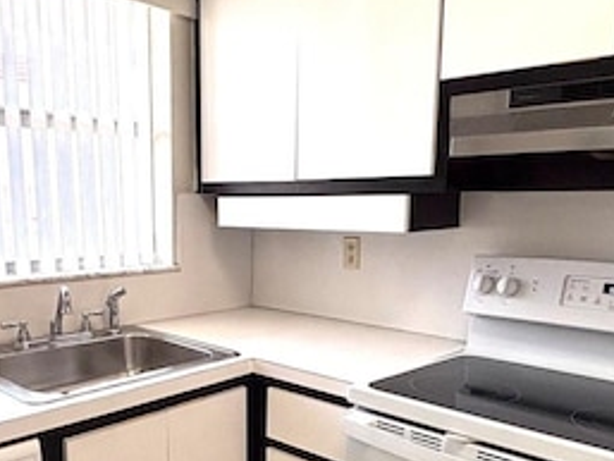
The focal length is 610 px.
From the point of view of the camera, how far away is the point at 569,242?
5.74ft

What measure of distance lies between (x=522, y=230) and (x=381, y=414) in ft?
2.50

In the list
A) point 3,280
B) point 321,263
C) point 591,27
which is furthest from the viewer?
point 321,263

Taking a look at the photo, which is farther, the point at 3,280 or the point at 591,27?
the point at 3,280

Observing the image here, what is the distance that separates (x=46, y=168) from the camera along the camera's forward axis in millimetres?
1868

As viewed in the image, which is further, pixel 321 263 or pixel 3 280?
pixel 321 263

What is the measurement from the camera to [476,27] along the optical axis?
1574 millimetres

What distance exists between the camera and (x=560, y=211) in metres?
1.77

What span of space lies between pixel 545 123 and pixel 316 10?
0.76 meters

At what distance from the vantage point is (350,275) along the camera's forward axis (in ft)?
7.23

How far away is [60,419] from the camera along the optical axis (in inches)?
48.3

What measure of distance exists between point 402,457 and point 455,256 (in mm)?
805

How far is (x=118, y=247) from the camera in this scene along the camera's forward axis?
6.84 feet

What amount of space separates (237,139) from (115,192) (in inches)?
17.9

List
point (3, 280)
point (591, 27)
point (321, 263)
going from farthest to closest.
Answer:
point (321, 263) > point (3, 280) > point (591, 27)

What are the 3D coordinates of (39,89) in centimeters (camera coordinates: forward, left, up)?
(185, 82, 42)

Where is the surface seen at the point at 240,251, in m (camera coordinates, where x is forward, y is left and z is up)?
(2.46, 0.28, -0.10)

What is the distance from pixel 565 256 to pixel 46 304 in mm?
1531

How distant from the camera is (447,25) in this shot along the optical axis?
1623 mm

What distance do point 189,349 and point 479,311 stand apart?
2.79ft

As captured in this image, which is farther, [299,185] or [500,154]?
[299,185]

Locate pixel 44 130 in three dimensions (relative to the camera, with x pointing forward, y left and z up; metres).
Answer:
(1.86, 0.82, 0.30)

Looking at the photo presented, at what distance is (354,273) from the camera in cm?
219
